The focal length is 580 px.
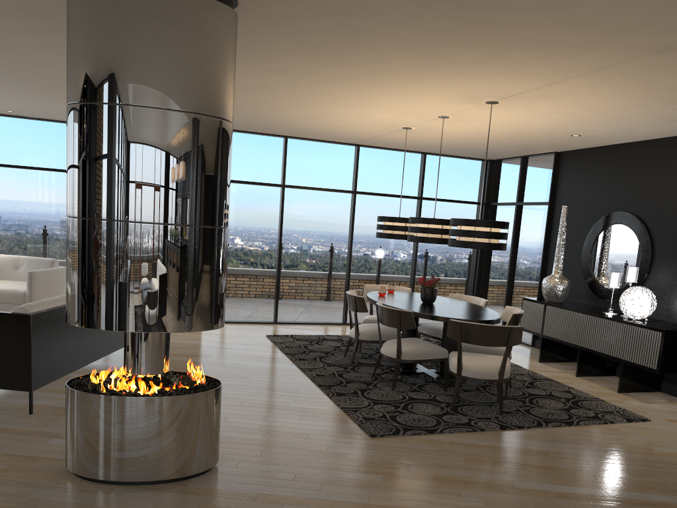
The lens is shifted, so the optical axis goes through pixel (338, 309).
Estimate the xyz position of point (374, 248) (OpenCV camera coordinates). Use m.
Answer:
(0.56, -0.96, 9.07)

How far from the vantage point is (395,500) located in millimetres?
3374

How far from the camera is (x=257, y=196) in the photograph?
8.40 metres

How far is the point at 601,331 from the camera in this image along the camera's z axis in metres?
6.39

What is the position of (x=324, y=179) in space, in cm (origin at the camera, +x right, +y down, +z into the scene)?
(-20, -193, 866)

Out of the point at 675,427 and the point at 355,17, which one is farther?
the point at 675,427

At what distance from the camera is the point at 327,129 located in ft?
24.6

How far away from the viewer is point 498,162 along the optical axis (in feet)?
30.5

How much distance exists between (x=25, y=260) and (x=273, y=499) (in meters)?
5.75

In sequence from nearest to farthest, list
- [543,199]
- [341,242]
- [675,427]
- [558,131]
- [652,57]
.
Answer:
[652,57] < [675,427] < [558,131] < [543,199] < [341,242]

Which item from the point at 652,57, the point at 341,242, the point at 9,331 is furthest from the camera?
the point at 341,242

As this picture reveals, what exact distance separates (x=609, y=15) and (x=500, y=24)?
1.85 ft

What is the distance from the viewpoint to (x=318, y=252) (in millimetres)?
8804

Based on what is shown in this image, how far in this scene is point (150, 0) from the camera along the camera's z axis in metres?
2.93

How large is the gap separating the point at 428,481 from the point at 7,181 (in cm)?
773

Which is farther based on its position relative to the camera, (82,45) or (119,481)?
(119,481)

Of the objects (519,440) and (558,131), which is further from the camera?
(558,131)

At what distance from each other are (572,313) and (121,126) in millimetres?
5510

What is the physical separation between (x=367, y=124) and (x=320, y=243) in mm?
2303

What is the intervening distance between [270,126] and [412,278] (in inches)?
129

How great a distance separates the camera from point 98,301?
3143 mm

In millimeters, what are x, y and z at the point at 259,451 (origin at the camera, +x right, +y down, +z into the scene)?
(-533, 954, 3937)

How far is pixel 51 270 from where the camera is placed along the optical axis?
7.24 m
